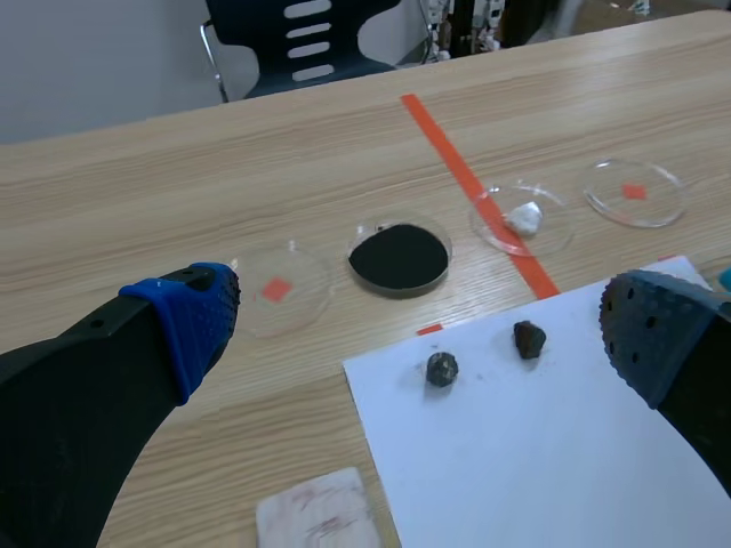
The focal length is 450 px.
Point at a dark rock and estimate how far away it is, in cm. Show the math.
Location: (529, 336)
Edges: (530, 322), (530, 357)
Size in pixels = 357 - 322 = 35 px
Physical size: about 2.5 cm
Depth = focal length * physical size / size in pixels = 450 * 2.5 / 35 = 32.1 cm
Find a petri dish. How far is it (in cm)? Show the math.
Location: (641, 194)
Edges: (585, 186), (684, 201)
Size in pixels = sqrt((684 - 585)^2 + (201 - 186)^2) = 100 px
Physical size: about 9.1 cm
Depth = focal length * physical size / size in pixels = 450 * 9.1 / 100 = 41.0 cm
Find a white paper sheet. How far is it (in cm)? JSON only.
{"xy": [546, 456], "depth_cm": 28.2}
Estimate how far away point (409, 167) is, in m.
0.463
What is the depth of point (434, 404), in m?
0.305
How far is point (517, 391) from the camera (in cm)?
31.0
